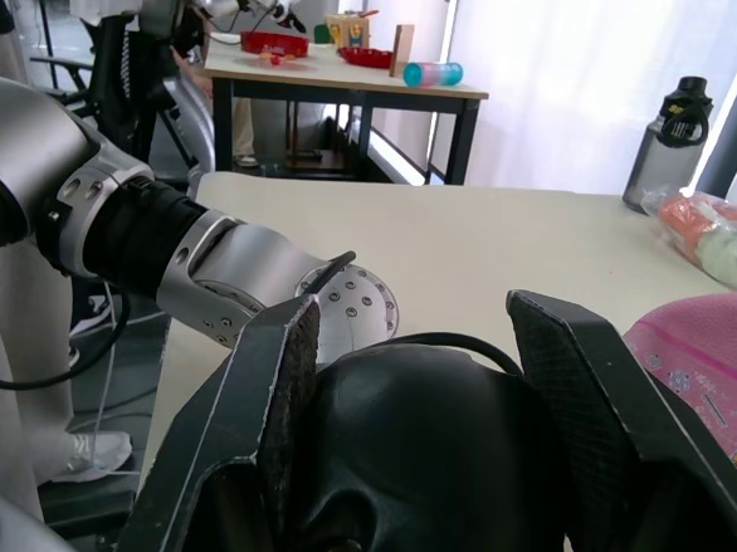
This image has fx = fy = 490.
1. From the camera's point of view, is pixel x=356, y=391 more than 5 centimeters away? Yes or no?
Yes
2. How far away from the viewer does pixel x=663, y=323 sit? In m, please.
0.26 meters
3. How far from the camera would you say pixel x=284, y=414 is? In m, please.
0.07 meters
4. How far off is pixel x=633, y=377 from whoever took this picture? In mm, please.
63 millimeters
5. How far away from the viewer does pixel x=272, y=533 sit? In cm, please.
6 centimeters
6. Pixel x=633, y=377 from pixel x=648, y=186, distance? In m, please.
0.85 meters
